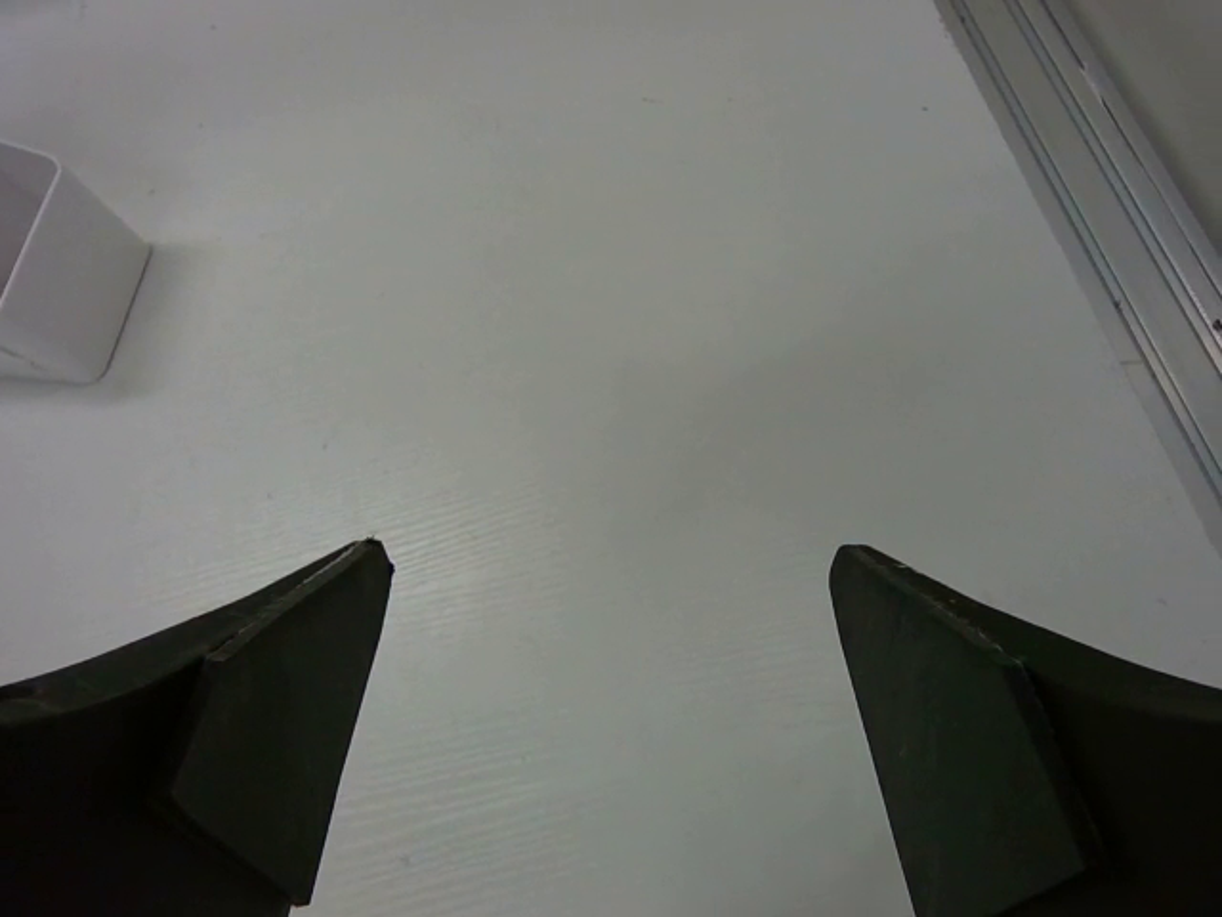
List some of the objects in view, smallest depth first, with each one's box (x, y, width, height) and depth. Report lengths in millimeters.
- metal rail: [936, 0, 286, 546]; 374 mm
- white plastic bin: [0, 143, 151, 239]; 378 mm

